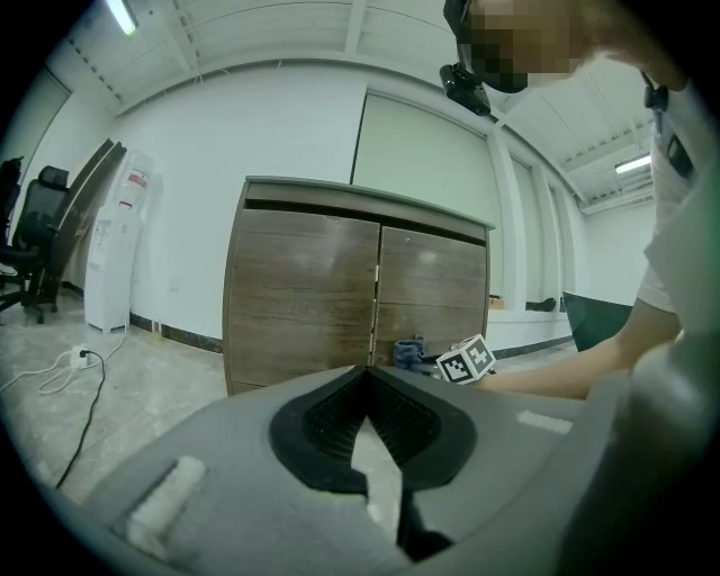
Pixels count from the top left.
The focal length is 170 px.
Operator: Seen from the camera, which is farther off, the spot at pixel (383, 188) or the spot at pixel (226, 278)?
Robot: spot at pixel (383, 188)
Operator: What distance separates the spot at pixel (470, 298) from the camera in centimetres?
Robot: 46.0
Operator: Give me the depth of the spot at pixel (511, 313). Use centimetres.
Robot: 112.4
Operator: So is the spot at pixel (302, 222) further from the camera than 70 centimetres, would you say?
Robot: No
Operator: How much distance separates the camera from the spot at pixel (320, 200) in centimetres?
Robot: 39.3
